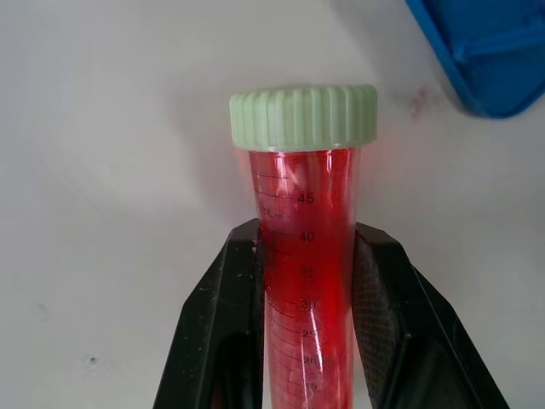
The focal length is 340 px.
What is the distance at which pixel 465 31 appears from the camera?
0.296ft

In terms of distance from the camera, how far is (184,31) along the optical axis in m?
0.085

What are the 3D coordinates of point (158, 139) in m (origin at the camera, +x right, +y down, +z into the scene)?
(-0.031, -0.018, 0.092)

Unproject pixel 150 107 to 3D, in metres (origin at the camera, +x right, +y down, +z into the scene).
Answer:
(-0.033, -0.026, 0.090)

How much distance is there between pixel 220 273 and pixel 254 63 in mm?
54

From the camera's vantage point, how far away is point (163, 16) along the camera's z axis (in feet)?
0.276

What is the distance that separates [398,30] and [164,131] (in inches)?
2.79

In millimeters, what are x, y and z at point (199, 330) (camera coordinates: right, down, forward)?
(-14, 23, 63)

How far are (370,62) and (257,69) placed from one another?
3.1 cm

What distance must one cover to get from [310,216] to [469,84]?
0.062 meters

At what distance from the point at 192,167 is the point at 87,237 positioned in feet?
0.127

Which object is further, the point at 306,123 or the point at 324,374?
the point at 324,374

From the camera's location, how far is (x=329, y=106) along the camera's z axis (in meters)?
0.075

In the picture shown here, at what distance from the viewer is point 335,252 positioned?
3.45 inches

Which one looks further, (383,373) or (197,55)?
(197,55)

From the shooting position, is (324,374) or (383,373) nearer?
(383,373)

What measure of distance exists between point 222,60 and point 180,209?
42 mm

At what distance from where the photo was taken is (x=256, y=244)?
8.4cm

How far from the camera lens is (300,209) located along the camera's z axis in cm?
8.3

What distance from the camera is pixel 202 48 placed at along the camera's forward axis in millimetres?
87

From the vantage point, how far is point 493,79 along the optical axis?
0.097 m
